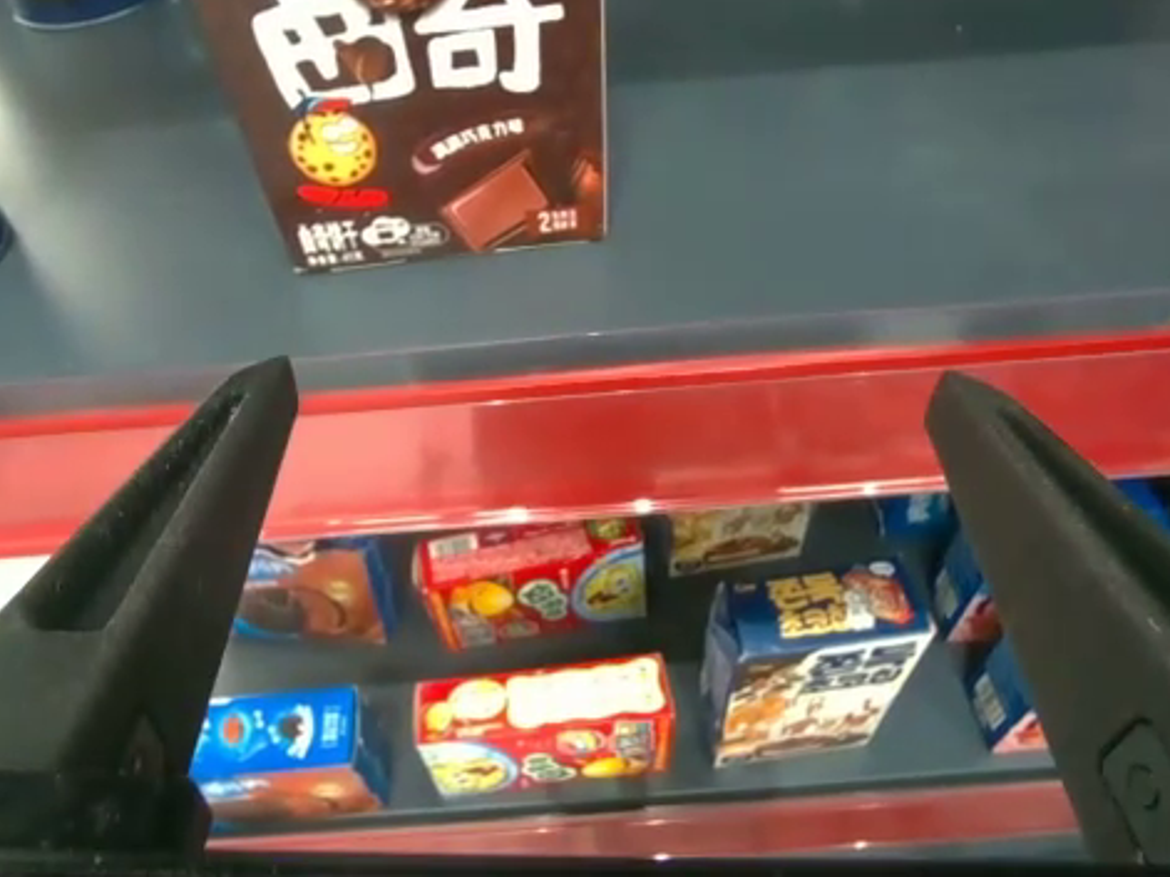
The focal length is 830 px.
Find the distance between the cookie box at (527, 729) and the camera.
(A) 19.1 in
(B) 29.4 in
A

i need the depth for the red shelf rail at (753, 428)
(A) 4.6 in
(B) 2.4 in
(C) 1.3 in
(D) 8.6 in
D

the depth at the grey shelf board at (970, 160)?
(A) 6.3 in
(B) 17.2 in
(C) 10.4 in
C

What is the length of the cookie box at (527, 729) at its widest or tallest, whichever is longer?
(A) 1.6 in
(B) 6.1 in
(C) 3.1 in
B

